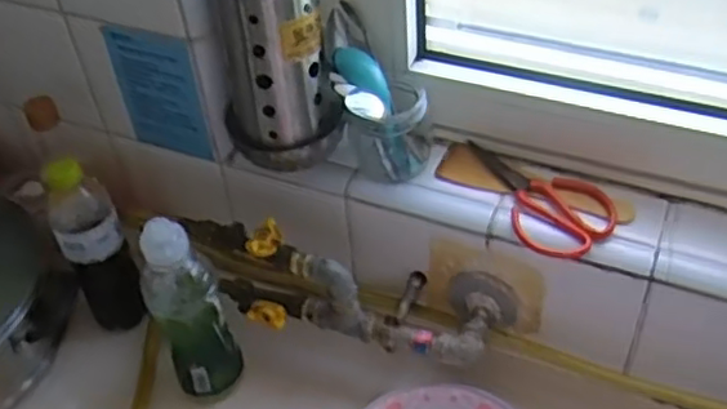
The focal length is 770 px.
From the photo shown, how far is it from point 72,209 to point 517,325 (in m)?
0.471

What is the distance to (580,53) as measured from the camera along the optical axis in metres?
0.758

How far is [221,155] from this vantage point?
2.776 ft

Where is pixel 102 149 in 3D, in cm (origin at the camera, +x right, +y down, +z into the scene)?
(-29.8, -6.3, 89.3)

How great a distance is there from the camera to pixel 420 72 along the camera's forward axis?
2.607ft

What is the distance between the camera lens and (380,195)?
794mm

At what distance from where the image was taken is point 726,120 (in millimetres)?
741

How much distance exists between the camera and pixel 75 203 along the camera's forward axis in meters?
0.795

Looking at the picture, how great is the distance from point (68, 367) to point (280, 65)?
1.433ft

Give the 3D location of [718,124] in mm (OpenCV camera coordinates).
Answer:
(348, -78, 746)

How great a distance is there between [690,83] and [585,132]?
118 mm

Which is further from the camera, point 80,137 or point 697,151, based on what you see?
point 80,137

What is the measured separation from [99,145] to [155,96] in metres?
0.108

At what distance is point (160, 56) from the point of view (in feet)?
2.572

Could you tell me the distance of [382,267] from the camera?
86.0cm

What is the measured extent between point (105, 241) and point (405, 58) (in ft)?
1.199

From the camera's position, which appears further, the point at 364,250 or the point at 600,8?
the point at 364,250

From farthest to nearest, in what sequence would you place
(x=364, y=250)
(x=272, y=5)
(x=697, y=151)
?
1. (x=364, y=250)
2. (x=697, y=151)
3. (x=272, y=5)

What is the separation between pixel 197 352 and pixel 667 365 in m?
0.476

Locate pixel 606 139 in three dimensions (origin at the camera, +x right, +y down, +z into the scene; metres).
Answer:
(0.256, -0.068, 0.805)

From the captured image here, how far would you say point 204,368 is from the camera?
0.786 m

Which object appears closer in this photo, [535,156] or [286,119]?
[286,119]

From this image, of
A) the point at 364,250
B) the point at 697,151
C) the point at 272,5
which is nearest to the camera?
the point at 272,5
